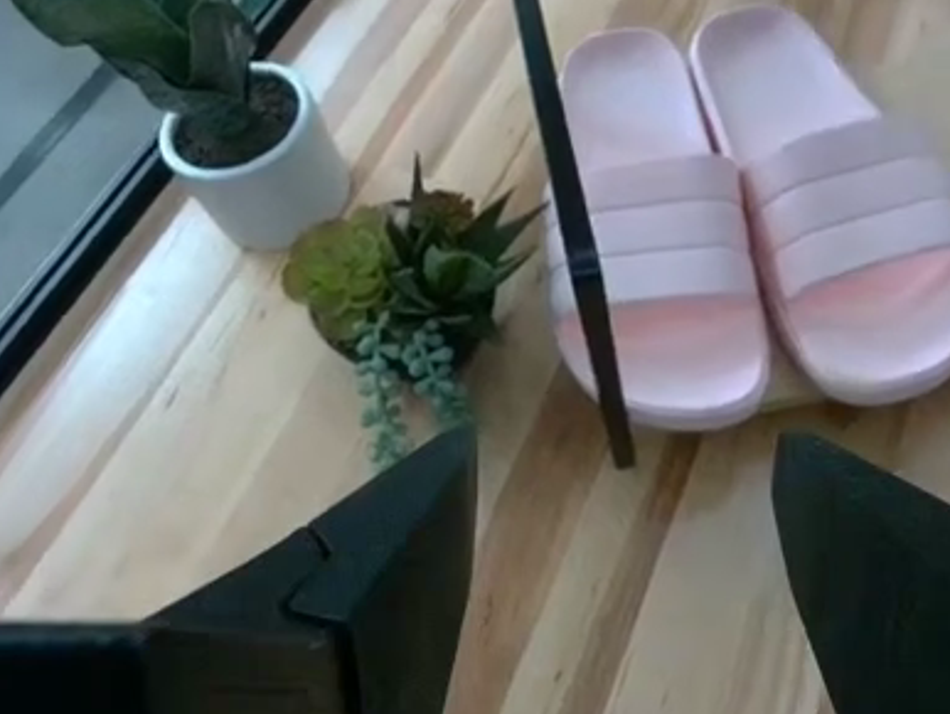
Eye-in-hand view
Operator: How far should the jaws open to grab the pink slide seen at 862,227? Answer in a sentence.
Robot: My estimate is 9.3 centimeters.
